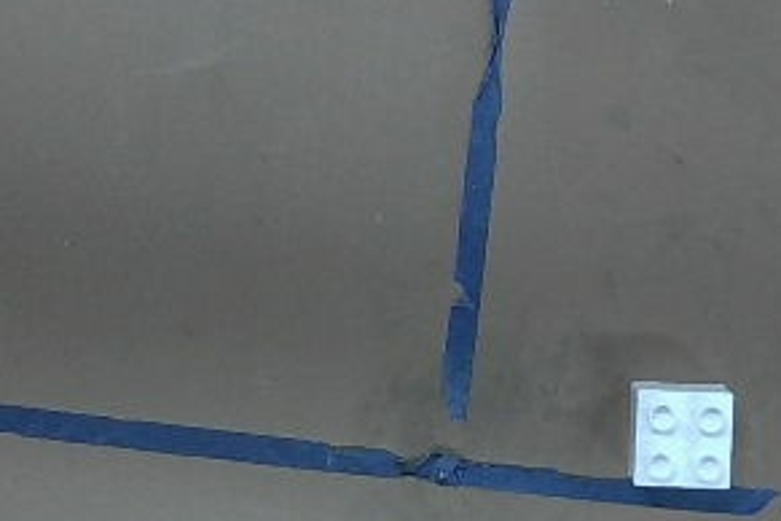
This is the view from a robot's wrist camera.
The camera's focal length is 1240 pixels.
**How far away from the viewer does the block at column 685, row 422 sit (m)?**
That's 0.406 m.

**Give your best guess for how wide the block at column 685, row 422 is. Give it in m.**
It measures about 0.032 m.

